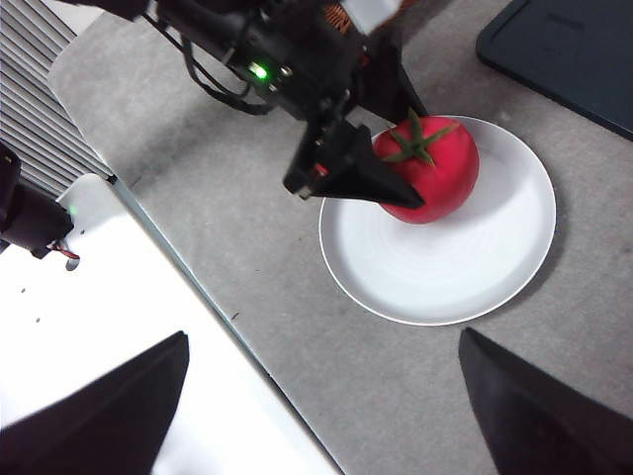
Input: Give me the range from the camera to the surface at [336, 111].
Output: Approximately 10.8 inches
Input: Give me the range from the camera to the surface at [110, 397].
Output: Approximately 3.4 inches
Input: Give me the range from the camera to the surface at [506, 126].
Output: Approximately 15.2 inches
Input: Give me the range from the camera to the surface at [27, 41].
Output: Approximately 47.4 inches
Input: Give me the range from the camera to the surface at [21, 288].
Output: Approximately 20.3 inches
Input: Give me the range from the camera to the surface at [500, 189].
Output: Approximately 14.2 inches
